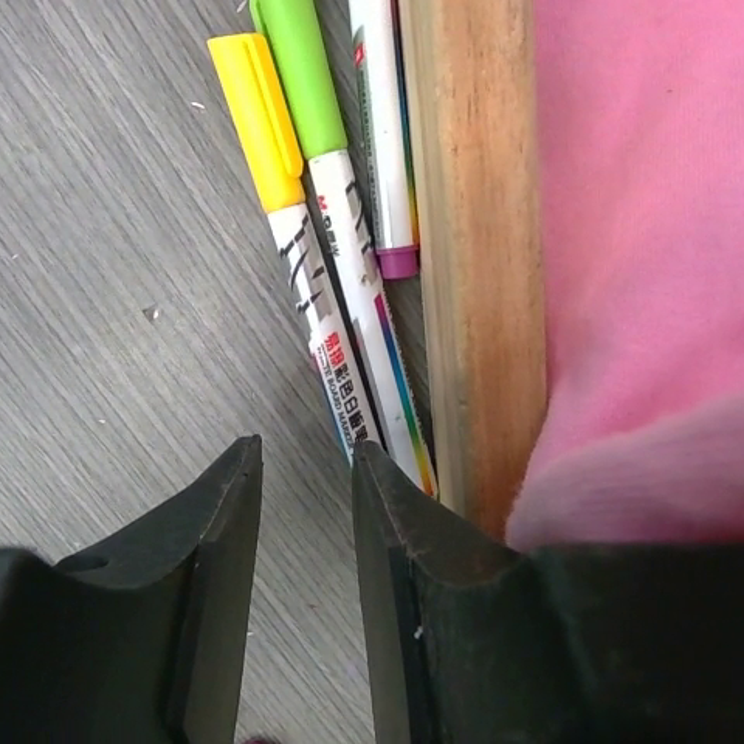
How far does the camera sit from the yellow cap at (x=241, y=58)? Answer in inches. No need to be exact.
Estimated at 5 in.
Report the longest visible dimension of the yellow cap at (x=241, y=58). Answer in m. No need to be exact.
It comes to about 0.04 m.
